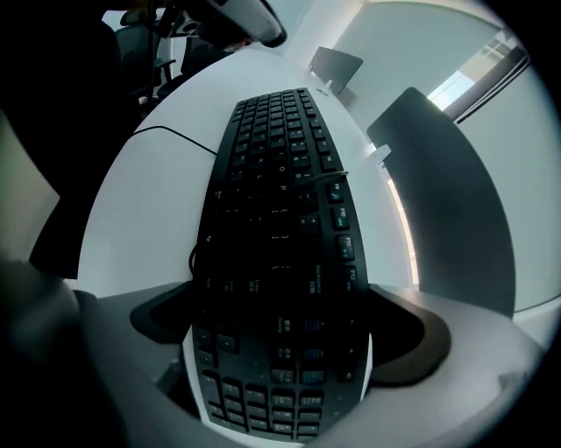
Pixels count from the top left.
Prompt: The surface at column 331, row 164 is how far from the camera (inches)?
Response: Maybe 4.5 in.

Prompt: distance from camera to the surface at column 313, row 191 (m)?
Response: Close to 0.110 m.

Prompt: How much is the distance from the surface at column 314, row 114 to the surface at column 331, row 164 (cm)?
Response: About 8.4 cm, straight-line.

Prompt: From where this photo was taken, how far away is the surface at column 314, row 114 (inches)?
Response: Approximately 5.4 in.

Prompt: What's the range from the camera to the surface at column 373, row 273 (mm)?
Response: Depth: 181 mm.

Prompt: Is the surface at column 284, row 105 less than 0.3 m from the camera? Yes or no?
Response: Yes.

